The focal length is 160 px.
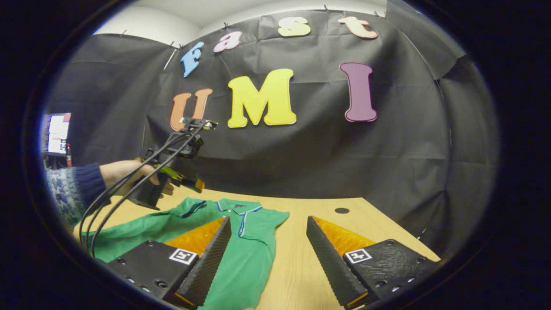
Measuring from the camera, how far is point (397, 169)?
0.510 metres

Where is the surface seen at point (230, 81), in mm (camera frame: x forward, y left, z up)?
(734, 244, 465)

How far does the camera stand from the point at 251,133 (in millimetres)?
703

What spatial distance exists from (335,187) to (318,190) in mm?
80

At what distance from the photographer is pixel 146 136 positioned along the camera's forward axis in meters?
0.825

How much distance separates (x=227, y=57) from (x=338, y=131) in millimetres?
829

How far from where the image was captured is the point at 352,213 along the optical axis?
44.9 cm

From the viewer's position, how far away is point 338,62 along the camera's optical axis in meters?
0.552

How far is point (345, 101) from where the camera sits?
0.558 m

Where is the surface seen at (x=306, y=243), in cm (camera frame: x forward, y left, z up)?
(31.0, -7.7, -24.3)

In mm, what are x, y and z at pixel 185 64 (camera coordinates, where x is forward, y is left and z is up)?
(861, 719, 830)

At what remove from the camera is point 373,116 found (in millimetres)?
528

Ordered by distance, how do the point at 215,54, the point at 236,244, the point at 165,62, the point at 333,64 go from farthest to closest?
the point at 165,62, the point at 215,54, the point at 333,64, the point at 236,244

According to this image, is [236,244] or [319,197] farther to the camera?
[319,197]

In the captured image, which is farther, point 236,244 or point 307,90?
point 307,90

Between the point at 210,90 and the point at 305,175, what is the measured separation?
2.459 ft

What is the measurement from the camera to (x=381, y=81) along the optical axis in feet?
1.600

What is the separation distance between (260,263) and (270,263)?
0.065ft

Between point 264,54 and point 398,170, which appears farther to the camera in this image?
point 264,54

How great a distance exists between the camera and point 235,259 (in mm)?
235

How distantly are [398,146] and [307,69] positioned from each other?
1.895ft

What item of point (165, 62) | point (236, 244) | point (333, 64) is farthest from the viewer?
point (165, 62)

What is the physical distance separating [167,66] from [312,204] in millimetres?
1638
